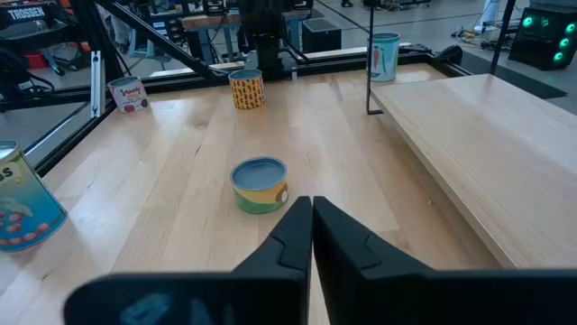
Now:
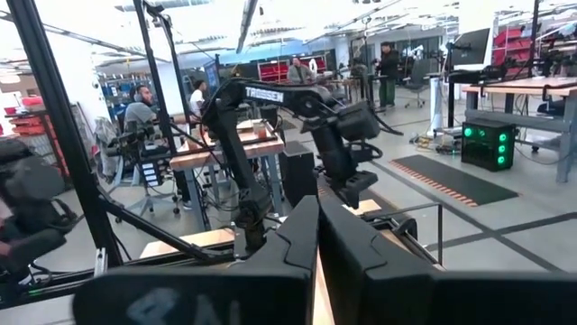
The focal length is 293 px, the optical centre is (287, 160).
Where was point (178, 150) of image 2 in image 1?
[192, 12]
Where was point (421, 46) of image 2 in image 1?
out of view
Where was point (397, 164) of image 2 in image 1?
hidden
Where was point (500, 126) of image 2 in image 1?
[572, 12]
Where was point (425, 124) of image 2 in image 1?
[473, 17]
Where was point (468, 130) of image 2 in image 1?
[528, 19]
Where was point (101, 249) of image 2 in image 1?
[96, 52]
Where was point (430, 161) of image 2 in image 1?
[471, 56]
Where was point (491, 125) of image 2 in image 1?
[561, 10]
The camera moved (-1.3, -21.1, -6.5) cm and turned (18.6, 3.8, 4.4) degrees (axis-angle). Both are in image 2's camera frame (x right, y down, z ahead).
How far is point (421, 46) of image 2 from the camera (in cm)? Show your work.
Same point in image 1: out of view, so can't triangulate
Depth ≈ 530.9 cm
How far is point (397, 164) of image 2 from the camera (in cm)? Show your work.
Same point in image 1: hidden, so can't triangulate
Depth ≈ 388.4 cm
